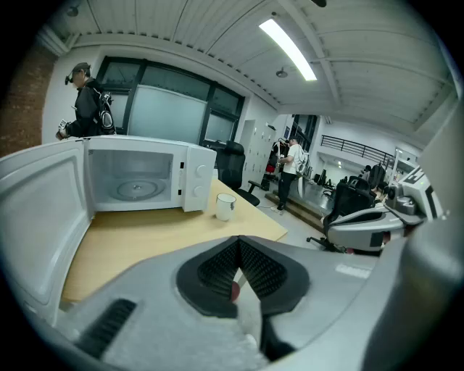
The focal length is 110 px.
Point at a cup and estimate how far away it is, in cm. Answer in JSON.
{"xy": [226, 206], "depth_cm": 39.2}
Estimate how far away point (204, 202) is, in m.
0.416
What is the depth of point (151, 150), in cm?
26.0
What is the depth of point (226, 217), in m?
0.416
